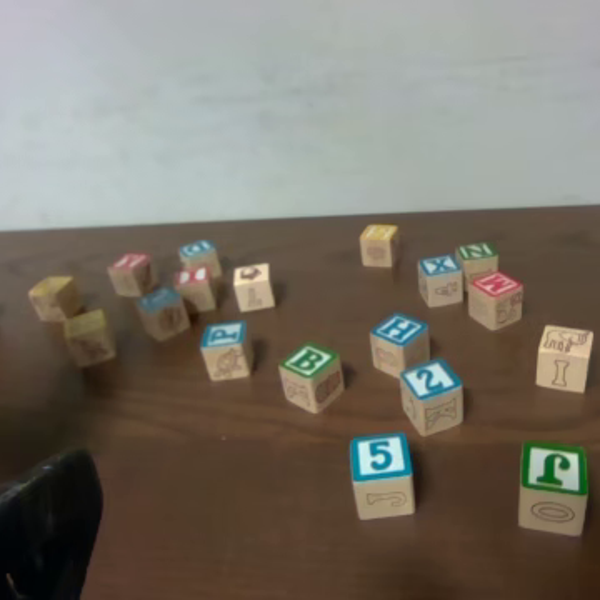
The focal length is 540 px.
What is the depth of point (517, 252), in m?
0.510
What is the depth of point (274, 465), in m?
0.319
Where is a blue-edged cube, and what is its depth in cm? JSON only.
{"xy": [402, 332], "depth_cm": 36.4}
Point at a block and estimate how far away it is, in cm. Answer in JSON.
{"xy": [554, 490], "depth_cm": 24.9}
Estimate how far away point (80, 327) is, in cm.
41.8
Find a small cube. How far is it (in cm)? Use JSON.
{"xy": [564, 349], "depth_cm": 33.2}
